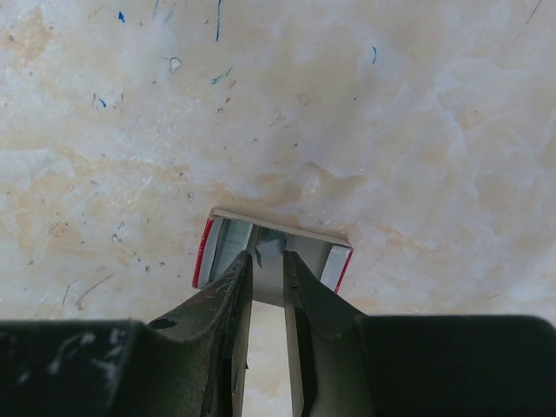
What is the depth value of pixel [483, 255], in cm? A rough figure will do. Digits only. 17
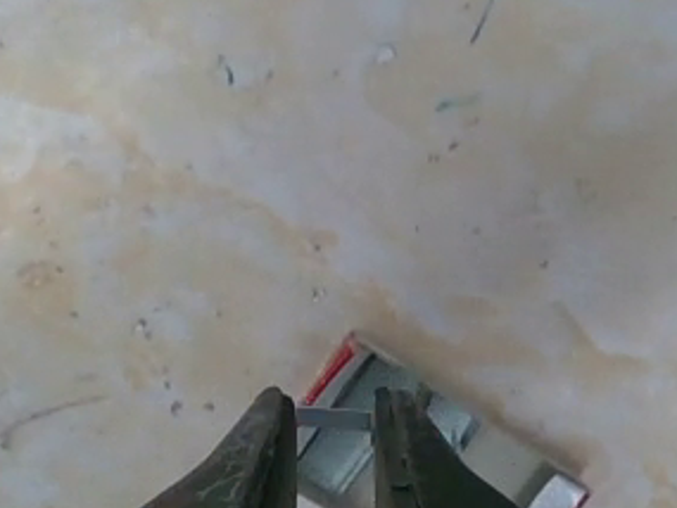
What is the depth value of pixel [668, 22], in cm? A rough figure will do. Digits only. 21
